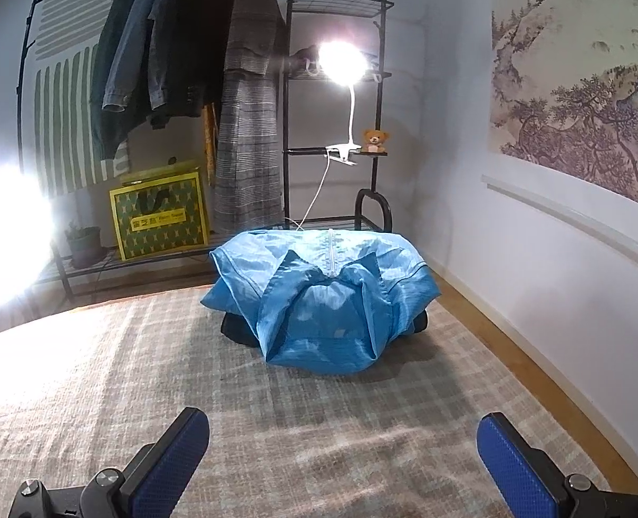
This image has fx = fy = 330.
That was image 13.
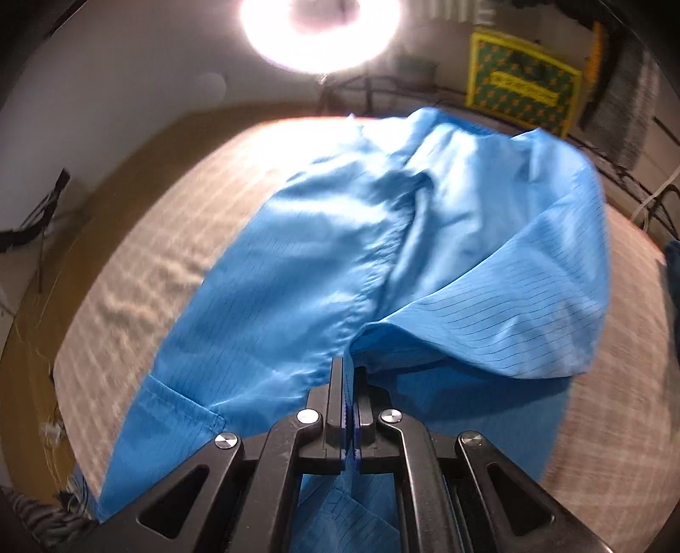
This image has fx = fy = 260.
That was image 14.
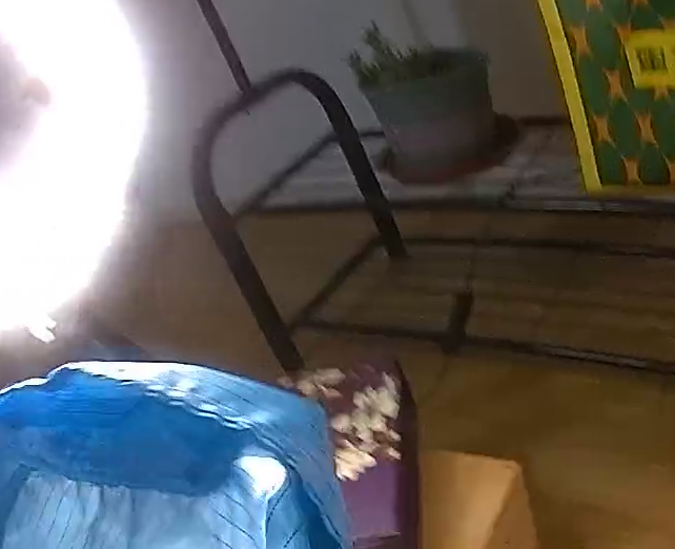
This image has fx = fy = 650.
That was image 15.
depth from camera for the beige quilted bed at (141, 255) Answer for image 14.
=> ~28.8 centimeters
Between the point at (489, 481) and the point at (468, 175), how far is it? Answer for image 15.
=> ~38.1 centimeters
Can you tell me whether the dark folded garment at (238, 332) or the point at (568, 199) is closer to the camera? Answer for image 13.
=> The dark folded garment at (238, 332)
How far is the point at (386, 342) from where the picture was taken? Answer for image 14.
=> ~12.2 centimeters
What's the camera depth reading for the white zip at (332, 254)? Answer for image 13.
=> ~53.6 centimeters
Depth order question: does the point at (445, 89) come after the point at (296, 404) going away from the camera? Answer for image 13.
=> Yes
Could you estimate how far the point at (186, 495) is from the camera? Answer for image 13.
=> ~24.6 centimeters
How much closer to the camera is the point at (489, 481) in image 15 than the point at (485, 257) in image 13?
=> 67.9 centimeters
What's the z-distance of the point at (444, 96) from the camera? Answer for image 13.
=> ~129.6 centimeters
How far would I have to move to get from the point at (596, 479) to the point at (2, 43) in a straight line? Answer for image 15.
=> ~62.7 centimeters
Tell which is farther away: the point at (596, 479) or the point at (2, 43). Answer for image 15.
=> The point at (596, 479)
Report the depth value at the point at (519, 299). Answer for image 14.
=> ~13.6 centimeters
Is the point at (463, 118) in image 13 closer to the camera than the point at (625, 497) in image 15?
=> No
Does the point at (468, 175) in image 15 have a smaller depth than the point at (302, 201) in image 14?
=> No
